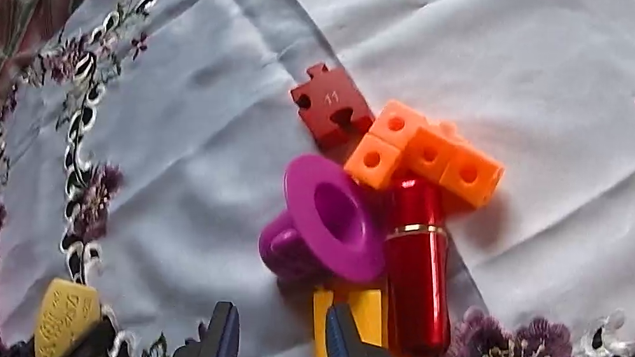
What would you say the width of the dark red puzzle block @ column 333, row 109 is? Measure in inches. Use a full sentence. To grasp the dark red puzzle block @ column 333, row 109, the gripper must open about 1.3 inches.
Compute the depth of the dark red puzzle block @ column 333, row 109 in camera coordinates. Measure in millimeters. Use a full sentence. From the lens, the dark red puzzle block @ column 333, row 109 is about 188 millimeters away.
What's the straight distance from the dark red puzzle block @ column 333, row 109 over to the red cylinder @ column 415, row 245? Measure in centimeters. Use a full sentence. The 3D distance between the dark red puzzle block @ column 333, row 109 and the red cylinder @ column 415, row 245 comes to 8.2 centimeters.
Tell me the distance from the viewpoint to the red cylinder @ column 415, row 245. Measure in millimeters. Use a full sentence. Along the camera's viewing axis, the red cylinder @ column 415, row 245 is 142 millimeters out.
